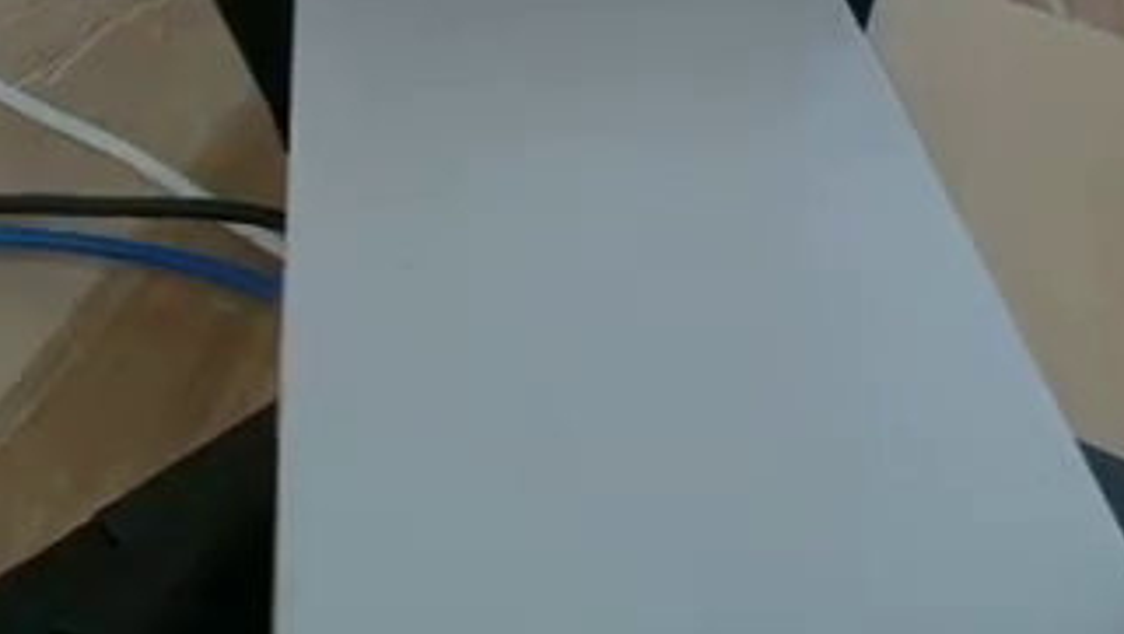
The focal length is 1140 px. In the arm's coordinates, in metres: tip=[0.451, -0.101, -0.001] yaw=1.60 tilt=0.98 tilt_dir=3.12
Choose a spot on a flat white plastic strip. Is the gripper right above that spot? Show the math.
Flat white plastic strip: pixel (632, 299)
Spot straight below the gripper: (639, 429)
Gap right in the picture ≈ -0.006 m
Gap up in the picture ≈ -0.006 m, after correcting for the viewing angle (in raw pixels, the point is above the landing spot)
Picture right, in the arm's axes = (cos(yaw), sin(yaw)) = (cos(1.60), sin(1.60)) = (-0.029, 1.000)
Picture up, in the arm's axes = (-sin(yaw), cos(yaw)) = (-1.000, -0.029)
Move = gap right * picture right + gap up * picture up = -0.006 * (-0.029, 1.000) + (-0.006) * (-1.000, -0.029) = (0.006, -0.006) m
New position = tip + move = (0.451, -0.101) + (0.006, -0.006) = (0.457, -0.107) m
Distance to move = sqrt(0.006^2 + (-0.006)^2) = 0.008 m
Lined up (within 0.02 m)? 0.008 < 0.02, so yes
